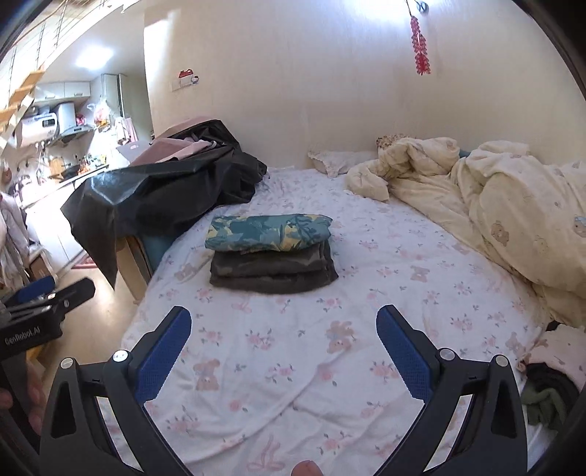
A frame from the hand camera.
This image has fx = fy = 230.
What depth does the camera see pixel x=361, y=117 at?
137.8 centimeters
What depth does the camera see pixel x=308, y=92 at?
130.6 centimeters
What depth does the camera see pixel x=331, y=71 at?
121.8 centimeters
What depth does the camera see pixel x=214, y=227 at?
57.2 centimeters
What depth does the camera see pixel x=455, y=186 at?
67.9 centimeters
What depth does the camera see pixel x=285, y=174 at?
142.3 centimeters
